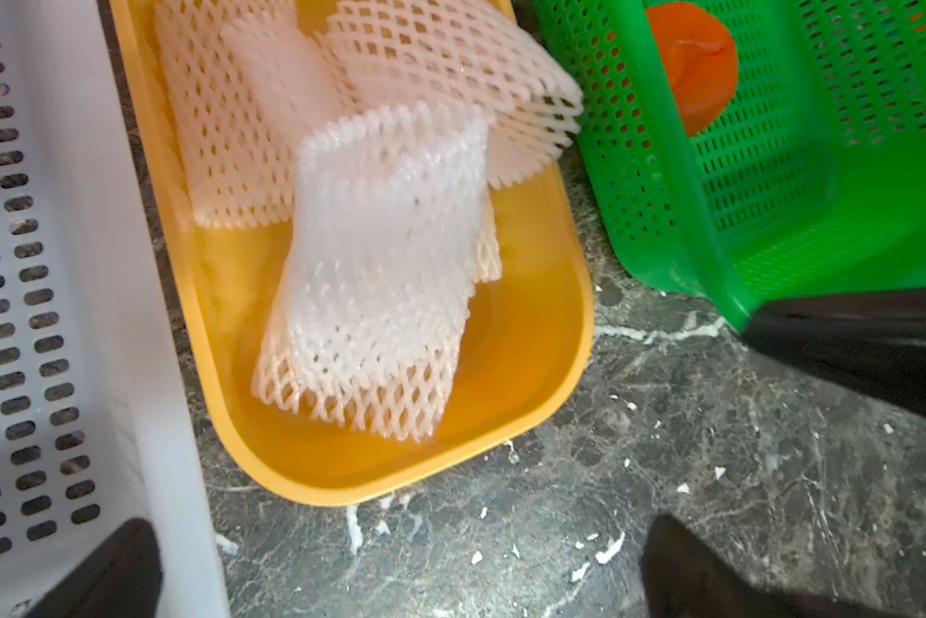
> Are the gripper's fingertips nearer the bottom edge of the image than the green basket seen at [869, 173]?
Yes.
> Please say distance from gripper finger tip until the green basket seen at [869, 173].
0.41 m.
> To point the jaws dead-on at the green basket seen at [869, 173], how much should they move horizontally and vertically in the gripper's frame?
0.31 m to the right, 0.04 m down.
